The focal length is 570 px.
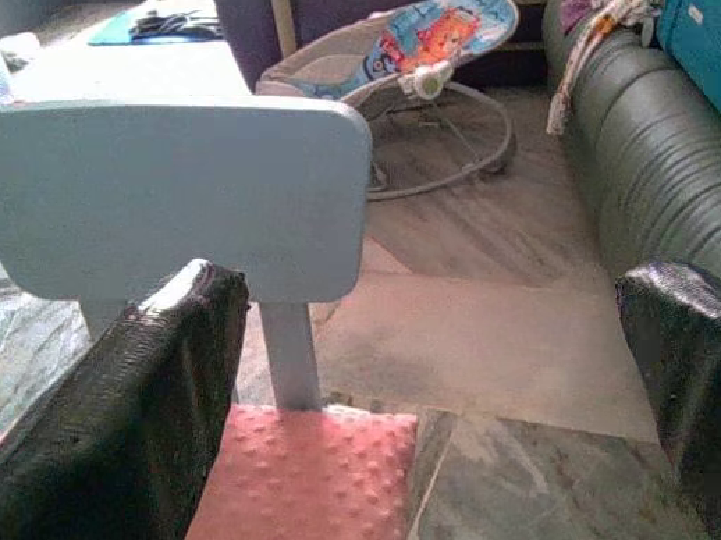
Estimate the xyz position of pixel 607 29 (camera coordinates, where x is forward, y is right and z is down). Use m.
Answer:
(1.018, 0.465, -0.451)

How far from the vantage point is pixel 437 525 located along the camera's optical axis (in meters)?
0.843

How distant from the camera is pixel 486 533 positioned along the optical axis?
830 mm

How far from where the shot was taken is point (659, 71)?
0.876m

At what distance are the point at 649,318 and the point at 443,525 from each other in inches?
33.14

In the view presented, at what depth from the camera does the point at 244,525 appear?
482 millimetres

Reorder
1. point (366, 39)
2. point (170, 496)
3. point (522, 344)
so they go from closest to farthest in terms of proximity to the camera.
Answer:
point (170, 496) < point (522, 344) < point (366, 39)

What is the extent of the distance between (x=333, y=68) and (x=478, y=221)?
22.92 inches

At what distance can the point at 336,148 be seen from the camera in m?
0.445

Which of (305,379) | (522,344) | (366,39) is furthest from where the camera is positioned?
(366,39)

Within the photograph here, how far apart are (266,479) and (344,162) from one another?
0.283 meters

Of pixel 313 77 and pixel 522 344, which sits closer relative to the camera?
pixel 522 344

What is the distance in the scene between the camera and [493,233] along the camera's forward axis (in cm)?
127.4

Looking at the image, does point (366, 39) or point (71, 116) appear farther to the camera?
point (366, 39)

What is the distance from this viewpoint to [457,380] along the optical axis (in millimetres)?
1006

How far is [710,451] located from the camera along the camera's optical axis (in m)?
0.075

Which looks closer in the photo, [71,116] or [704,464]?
[704,464]

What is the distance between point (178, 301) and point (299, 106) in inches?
15.03

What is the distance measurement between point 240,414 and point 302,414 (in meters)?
0.061

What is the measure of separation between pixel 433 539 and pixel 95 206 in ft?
2.118

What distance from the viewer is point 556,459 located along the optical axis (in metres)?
0.893

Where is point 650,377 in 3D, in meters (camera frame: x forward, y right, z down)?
(0.090, 0.047, 0.018)

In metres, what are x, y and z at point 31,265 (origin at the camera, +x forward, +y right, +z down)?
(0.547, -0.305, -0.005)
